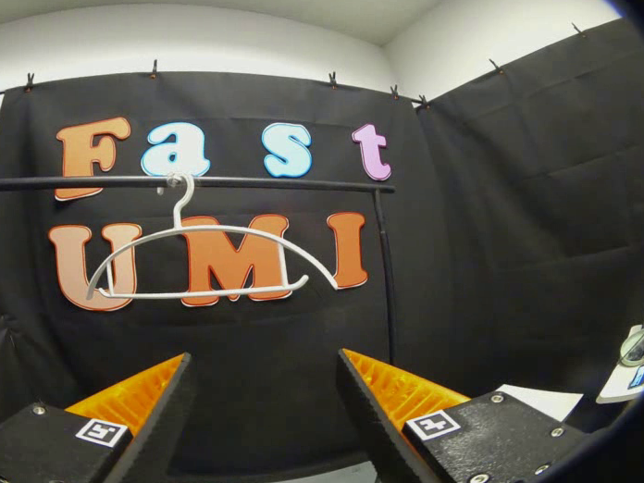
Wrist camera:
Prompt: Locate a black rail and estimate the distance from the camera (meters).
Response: [256, 181], 0.49 m

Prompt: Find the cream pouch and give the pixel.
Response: No cream pouch in view, so I can't say.

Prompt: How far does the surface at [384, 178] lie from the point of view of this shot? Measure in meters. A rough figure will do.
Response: Approx. 1.32 m

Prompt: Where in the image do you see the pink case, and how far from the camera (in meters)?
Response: I can't find the pink case in this picture.

